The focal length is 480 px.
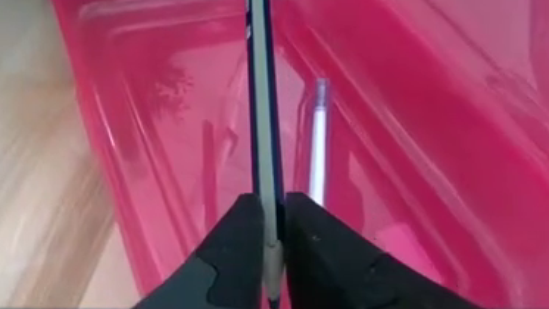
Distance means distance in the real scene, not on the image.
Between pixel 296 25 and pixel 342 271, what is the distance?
194 millimetres

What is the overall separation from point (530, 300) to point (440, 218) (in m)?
0.039

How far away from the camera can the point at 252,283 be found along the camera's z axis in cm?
6.7

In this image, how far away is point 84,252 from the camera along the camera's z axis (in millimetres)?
181

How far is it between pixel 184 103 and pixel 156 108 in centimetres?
1.3

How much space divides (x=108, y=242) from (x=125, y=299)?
24 millimetres

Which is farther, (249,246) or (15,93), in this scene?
(15,93)

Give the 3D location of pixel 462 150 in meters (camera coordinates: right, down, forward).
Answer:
(0.075, -0.002, 0.201)

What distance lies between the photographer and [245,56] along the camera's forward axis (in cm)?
23.5

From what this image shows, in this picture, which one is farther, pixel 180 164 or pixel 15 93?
pixel 15 93

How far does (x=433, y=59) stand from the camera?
205 millimetres

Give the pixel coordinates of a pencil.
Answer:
[256,69]

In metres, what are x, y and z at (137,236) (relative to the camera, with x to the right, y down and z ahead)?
(-0.053, 0.032, 0.182)

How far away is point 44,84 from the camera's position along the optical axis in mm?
227

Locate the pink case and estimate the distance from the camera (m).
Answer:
[177, 69], 0.227 m

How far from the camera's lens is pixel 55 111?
21.8 centimetres

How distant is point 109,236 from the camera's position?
0.185 metres

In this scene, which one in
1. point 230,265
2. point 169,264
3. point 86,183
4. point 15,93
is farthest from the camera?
point 15,93

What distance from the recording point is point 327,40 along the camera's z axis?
239 mm
